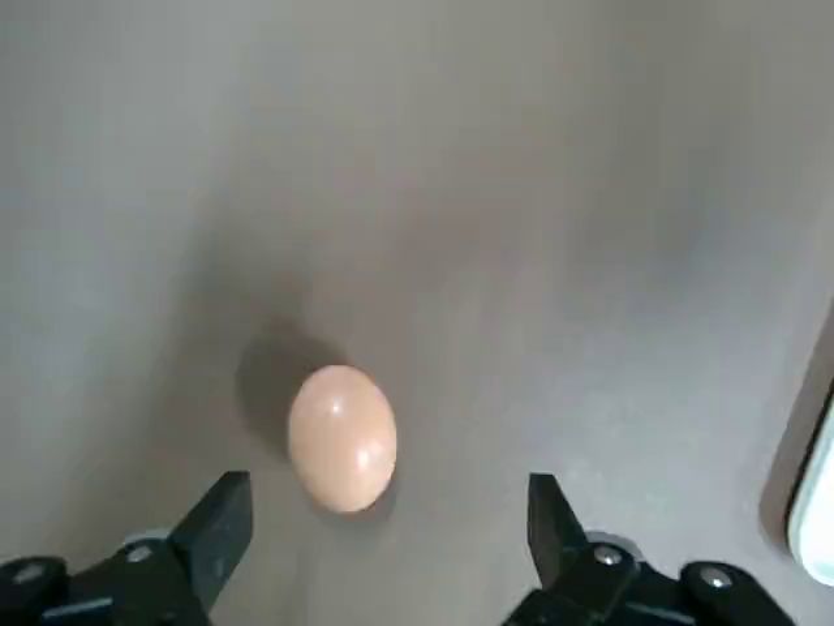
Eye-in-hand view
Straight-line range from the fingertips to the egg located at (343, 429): 1.0 inches.
